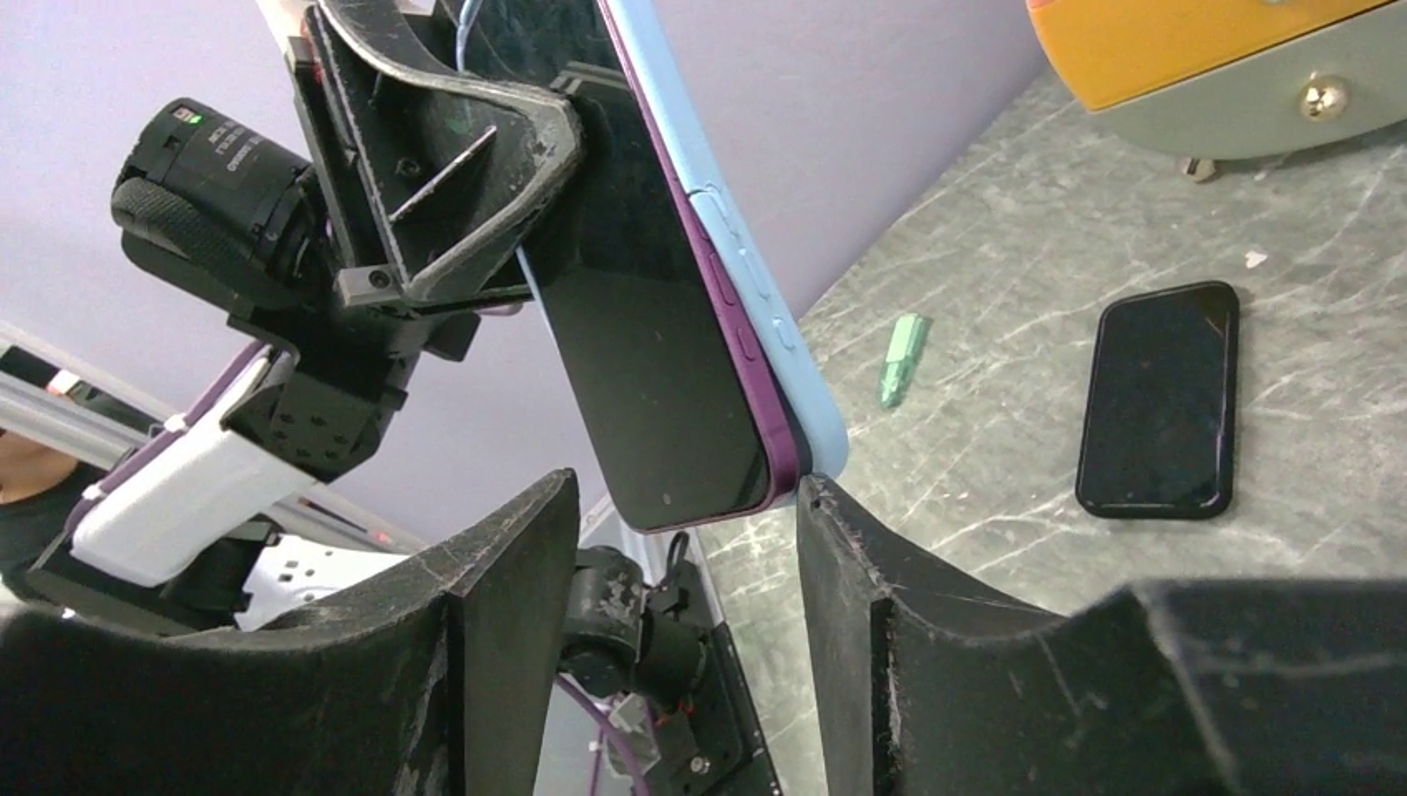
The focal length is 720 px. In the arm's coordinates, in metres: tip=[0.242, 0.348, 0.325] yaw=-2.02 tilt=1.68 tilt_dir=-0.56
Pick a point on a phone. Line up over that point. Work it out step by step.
Phone: at (1160, 413)
Spot straight below the gripper: (738, 519)
Gap right in the image: about 0.074 m
Gap up in the image: about 0.199 m
Image right, in the arm's axes = (cos(yaw), sin(yaw)) = (cos(-2.02), sin(-2.02)) = (-0.434, -0.901)
Image up, in the arm's axes = (-sin(yaw), cos(yaw)) = (0.901, -0.434)
Move = gap right * image right + gap up * image up = 0.074 * (-0.434, -0.901) + 0.199 * (0.901, -0.434) = (0.147, -0.153) m
New position = tip + move = (0.242, 0.348) + (0.147, -0.153) = (0.389, 0.195) m
Distance to move = sqrt(0.147^2 + (-0.153)^2) = 0.212 m
Lined up before the move (within 0.02 m)? 0.212 >= 0.02, so no
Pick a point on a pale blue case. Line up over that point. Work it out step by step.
Pale blue case: at (681, 140)
Spot straight below the gripper: (738, 519)
Gap right in the image: about 0.035 m (measured in the arm's xy plane; from this camera angle, the point appears left of the landing spot)
Gap up in the image: about 0.052 m
Image right, in the arm's axes = (cos(yaw), sin(yaw)) = (cos(-2.02), sin(-2.02)) = (-0.434, -0.901)
Image up, in the arm's axes = (-sin(yaw), cos(yaw)) = (0.901, -0.434)
Move = gap right * image right + gap up * image up = 0.035 * (-0.434, -0.901) + 0.052 * (0.901, -0.434) = (0.032, -0.054) m
New position = tip + move = (0.242, 0.348) + (0.032, -0.054) = (0.274, 0.294) m
Distance to move = sqrt(0.032^2 + (-0.054)^2) = 0.063 m
Lined up before the move (within 0.02 m)? 0.063 >= 0.02, so no
